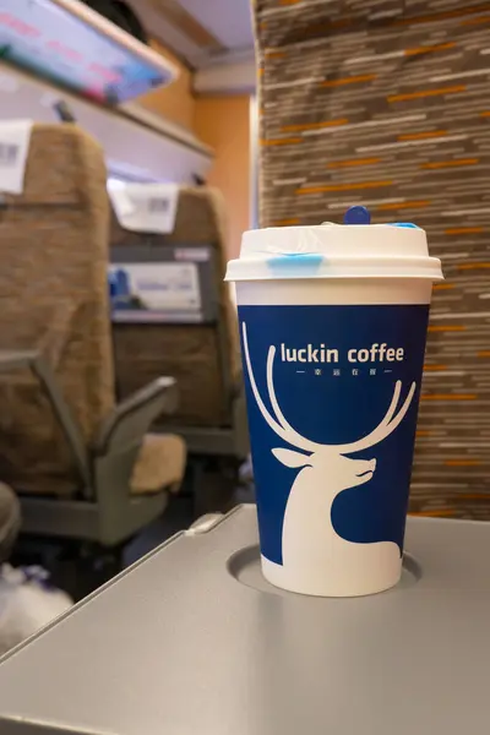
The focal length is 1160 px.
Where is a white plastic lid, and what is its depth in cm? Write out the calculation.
Position in the image: (336, 252)
Endpoints: (228, 265), (439, 260)
Size in the image = √((439 − 228)² + (265 − 260)²) = 211 px
Real size ≈ 8.9 cm
Distance = focal length × real size ÷ size in the image = 1160 × 8.9 ÷ 211 = 48.9 cm
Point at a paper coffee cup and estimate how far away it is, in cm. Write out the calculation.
Position in the image: (333, 397)
Endpoints: (333, 228), (333, 595)
Size in the image = 595 − 228 = 367 px
Real size ≈ 15.6 cm
Distance = focal length × real size ÷ size in the image = 1160 × 15.6 ÷ 367 = 49.3 cm
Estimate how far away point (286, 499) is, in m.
0.499
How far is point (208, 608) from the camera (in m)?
0.483
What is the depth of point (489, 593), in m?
0.491
